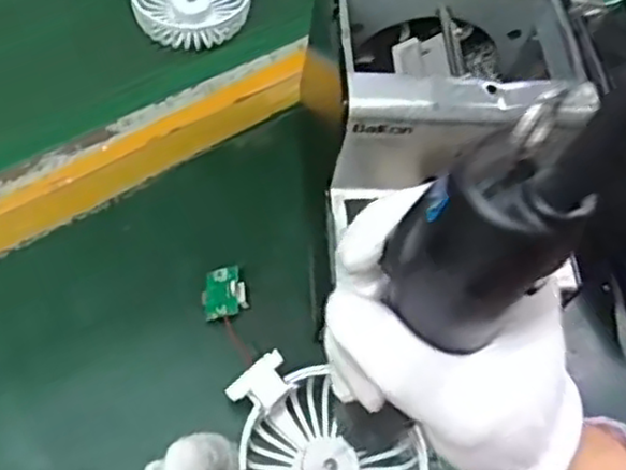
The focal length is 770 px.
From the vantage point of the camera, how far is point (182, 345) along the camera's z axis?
43.5cm

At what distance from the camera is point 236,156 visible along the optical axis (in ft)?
1.632

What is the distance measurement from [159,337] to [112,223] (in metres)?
0.080

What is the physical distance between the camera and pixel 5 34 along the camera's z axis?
565 mm

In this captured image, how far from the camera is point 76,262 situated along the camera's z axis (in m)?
0.453

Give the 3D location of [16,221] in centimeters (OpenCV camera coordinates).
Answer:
(-18.1, -0.9, 46.2)

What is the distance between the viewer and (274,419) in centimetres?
41.6

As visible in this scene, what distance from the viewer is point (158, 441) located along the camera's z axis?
411 millimetres

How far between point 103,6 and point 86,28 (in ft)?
0.071

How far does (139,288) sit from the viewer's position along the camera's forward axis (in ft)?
1.476

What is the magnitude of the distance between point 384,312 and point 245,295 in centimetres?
20.6

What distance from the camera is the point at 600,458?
319 mm

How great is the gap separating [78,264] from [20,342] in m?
0.054

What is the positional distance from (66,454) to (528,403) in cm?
24.4

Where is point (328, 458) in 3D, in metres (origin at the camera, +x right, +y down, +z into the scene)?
(0.006, 0.110, 0.404)

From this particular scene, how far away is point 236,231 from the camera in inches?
18.74

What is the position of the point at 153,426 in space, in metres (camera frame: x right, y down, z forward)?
(-0.085, 0.098, 0.415)

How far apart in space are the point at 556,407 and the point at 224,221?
24.8 centimetres
